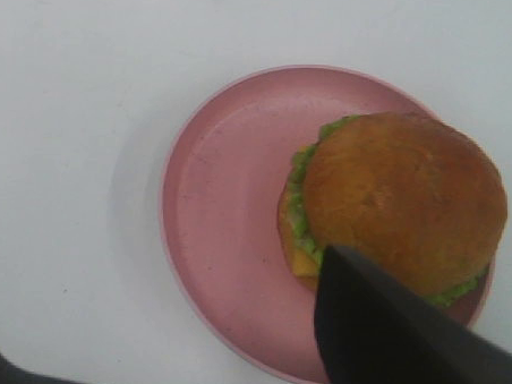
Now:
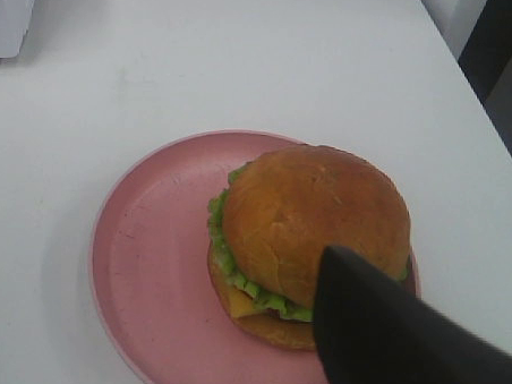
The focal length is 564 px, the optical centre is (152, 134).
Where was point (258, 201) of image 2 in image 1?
[349, 175]
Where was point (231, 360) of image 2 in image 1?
[282, 305]
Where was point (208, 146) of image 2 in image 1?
[303, 80]
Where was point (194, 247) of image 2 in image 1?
[266, 185]
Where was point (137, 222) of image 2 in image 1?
[213, 148]
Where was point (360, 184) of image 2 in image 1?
[467, 181]
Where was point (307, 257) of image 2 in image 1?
[388, 247]
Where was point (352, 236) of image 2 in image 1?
[443, 236]
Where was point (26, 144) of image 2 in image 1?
[112, 38]
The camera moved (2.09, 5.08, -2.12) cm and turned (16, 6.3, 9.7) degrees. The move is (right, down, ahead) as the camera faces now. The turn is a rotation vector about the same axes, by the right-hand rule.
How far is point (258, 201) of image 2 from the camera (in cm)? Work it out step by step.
Match in image 1: (349, 175)
Lens distortion: small
Corrected for the turn = (349, 175) rotated by (-16, -6.3, -9.7) degrees = (308, 306)
Disparity in y = 306 - 201 = 105 px
Pixels from centre = 306 - 134 = 172 px
Depth = (focal length * move down - pixels from centre * move ahead) / disparity = (564 * 5.08 - 172 * (-2.12)) / 105 = (2865.12 - (-364.64)) / 105 = 3229.76 / 105 = 30.8 cm
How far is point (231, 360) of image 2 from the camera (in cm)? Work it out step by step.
Match in image 1: (282, 305)
Lens distortion: small
Corrected for the turn = (282, 305) rotated by (-16, -6.3, -9.7) degrees = (274, 468)
Disparity in y = 468 - 360 = 108 px
Pixels from centre = 468 - 134 = 334 px
Depth = (focal length * move down - pixels from centre * move ahead) / disparity = (564 * 5.08 - 334 * (-2.12)) / 108 = (2865.12 - (-708.08)) / 108 = 3573.2 / 108 = 33.1 cm
